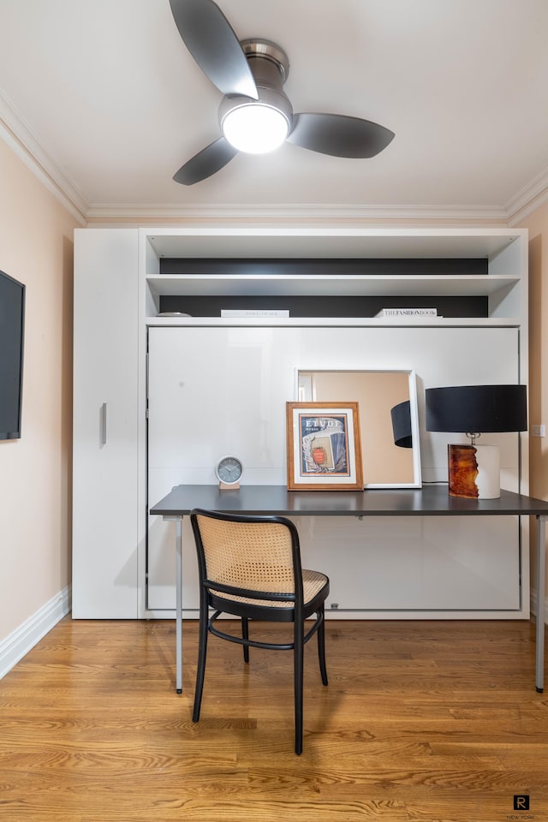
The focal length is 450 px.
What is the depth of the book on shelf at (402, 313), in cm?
273.0
